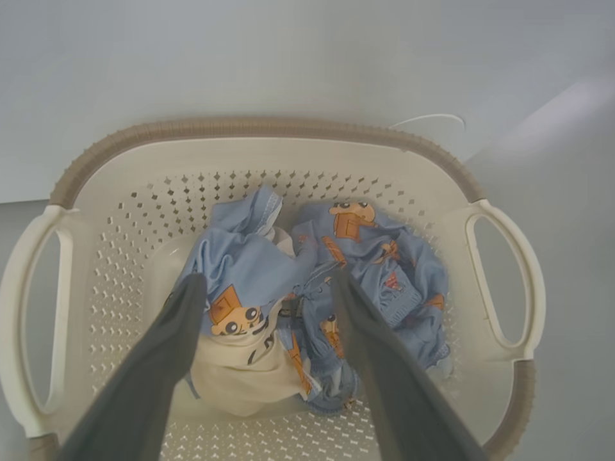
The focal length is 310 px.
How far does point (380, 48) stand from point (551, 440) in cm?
45.0

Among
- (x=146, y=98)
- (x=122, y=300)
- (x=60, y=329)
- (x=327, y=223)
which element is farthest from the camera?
(x=327, y=223)

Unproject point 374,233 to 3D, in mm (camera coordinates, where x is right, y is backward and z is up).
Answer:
(61, -298, -3)

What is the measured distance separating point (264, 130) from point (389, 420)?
19.8 cm

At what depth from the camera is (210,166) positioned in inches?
9.11

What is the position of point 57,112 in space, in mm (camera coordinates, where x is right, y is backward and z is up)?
(-150, -176, 72)

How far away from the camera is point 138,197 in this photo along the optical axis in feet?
0.715

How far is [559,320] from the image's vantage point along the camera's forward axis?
0.418 meters

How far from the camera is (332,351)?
27.2 cm

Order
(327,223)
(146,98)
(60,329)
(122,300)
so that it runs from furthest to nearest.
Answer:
(327,223) → (122,300) → (146,98) → (60,329)

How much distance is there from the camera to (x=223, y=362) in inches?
9.06

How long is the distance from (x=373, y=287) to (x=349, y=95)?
145 millimetres

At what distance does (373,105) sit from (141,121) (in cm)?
16.6

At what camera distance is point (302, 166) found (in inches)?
10.17

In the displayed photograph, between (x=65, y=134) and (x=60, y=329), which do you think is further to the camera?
(x=65, y=134)

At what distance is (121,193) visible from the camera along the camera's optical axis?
203 mm

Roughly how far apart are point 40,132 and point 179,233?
135 millimetres

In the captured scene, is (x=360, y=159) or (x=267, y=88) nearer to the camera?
(x=267, y=88)

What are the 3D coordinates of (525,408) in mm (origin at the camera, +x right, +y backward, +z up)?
(138, -200, -112)

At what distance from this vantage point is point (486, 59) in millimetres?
225

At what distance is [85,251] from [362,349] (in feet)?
0.605

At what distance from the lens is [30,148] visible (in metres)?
0.197
